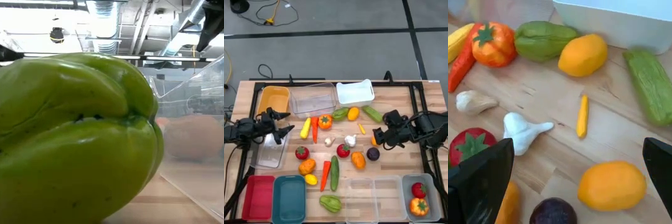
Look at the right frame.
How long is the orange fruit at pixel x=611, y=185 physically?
77 mm

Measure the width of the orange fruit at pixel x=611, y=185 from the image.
54 mm

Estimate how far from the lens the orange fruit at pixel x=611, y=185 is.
222 mm

